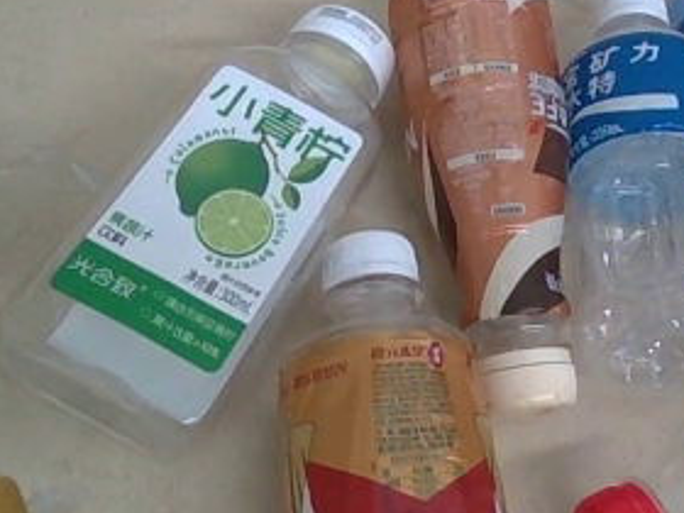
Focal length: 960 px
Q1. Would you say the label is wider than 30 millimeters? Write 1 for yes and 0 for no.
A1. 1

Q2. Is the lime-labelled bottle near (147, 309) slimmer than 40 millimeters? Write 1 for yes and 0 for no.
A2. 0

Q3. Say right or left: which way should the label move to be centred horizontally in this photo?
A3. Right

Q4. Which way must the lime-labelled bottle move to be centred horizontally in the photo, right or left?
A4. Right

